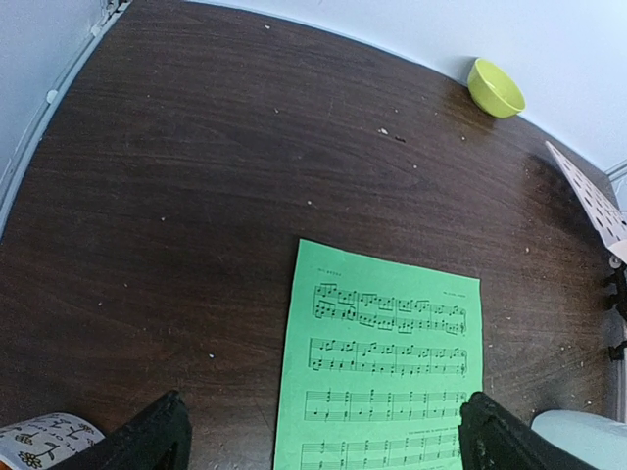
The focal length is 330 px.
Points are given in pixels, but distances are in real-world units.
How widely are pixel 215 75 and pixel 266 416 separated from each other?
337 mm

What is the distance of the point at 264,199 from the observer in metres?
0.29

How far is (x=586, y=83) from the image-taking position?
0.45m

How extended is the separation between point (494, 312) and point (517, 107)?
356 millimetres

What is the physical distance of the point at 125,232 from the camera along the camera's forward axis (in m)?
0.23

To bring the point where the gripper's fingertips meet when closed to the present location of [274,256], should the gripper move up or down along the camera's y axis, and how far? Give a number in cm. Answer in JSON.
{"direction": "up", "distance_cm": 4.4}

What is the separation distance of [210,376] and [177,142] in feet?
0.68

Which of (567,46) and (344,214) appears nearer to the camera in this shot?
(344,214)

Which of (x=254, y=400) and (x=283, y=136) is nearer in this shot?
(x=254, y=400)

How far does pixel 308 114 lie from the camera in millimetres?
339

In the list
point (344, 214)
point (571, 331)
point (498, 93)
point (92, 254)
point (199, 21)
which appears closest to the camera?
point (92, 254)

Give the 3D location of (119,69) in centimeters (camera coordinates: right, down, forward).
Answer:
(-22.3, -19.3, 28.1)

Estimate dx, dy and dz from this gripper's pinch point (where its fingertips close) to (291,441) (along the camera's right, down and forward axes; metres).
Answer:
(-0.024, 0.098, 0.130)

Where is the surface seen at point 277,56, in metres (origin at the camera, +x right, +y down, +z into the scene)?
(-0.054, -0.231, 0.358)

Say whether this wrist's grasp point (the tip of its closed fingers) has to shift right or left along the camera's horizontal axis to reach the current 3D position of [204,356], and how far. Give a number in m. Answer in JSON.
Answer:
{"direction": "left", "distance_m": 0.089}

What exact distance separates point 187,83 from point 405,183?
0.852 feet

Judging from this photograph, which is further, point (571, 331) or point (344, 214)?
point (571, 331)

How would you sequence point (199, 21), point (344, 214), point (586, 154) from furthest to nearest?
point (586, 154)
point (199, 21)
point (344, 214)

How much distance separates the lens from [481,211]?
1.249 ft

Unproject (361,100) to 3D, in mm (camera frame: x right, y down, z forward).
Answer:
(48, -176, 375)

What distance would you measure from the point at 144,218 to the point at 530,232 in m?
0.47

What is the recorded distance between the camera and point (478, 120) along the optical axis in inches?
17.94

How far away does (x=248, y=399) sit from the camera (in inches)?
8.88

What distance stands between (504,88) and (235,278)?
1.763 feet

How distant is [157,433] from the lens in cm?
7.2

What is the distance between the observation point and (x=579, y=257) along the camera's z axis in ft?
1.47

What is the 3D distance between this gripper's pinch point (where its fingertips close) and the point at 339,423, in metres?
0.17
